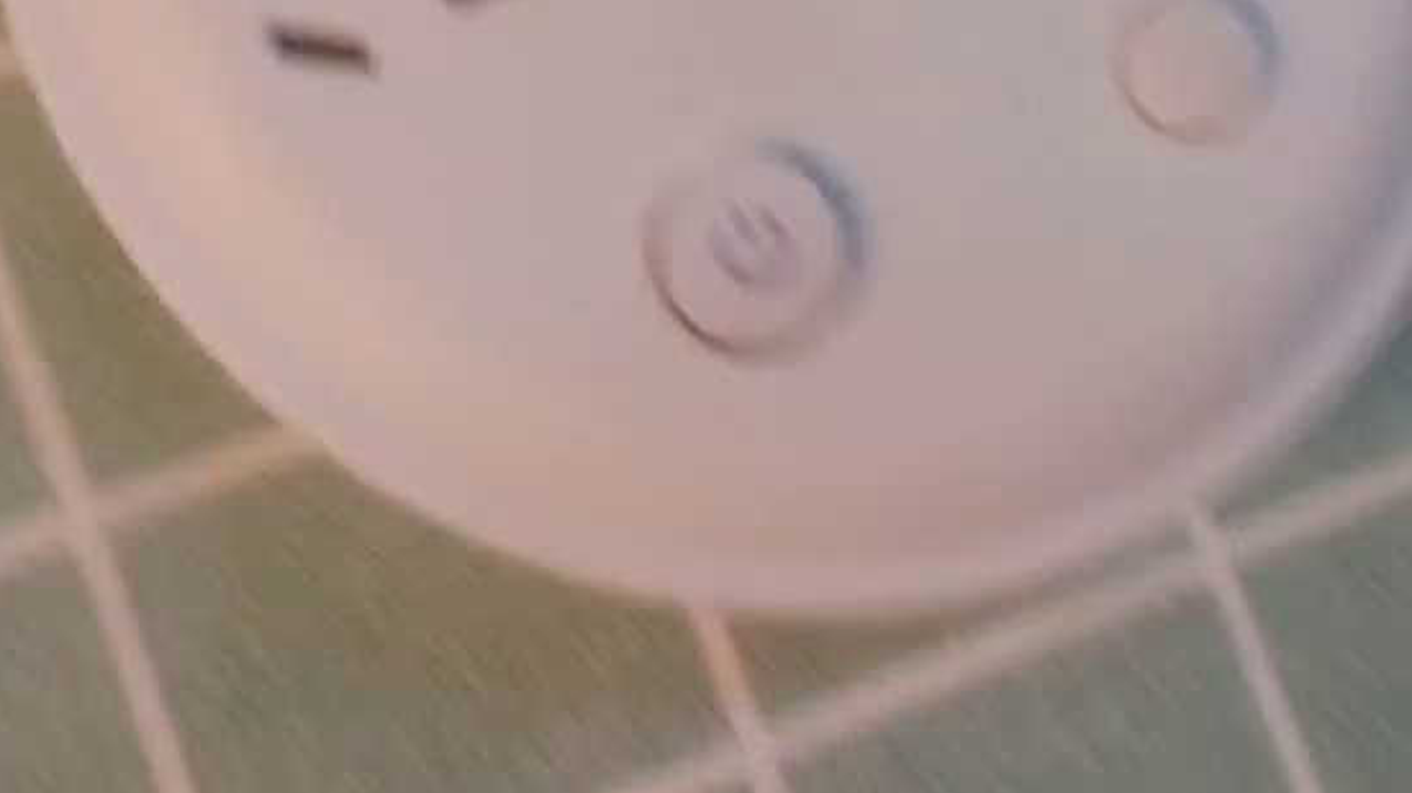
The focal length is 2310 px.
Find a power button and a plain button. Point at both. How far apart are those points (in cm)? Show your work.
Power button: at (756, 247), depth ≈ 17.6 cm
Plain button: at (1200, 60), depth ≈ 18.7 cm
Difference in the image plane ≈ 3.8 cm
Depth difference = 18.7 - 17.6 = 1.1 cm
Straight-line distance = sqrt(difference in the image plane^2 + depth difference^2) = sqrt(3.8^2 + 1.1^2) = 4.0 cm
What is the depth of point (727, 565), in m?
0.175
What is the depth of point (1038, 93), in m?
0.184
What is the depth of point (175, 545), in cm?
19.5
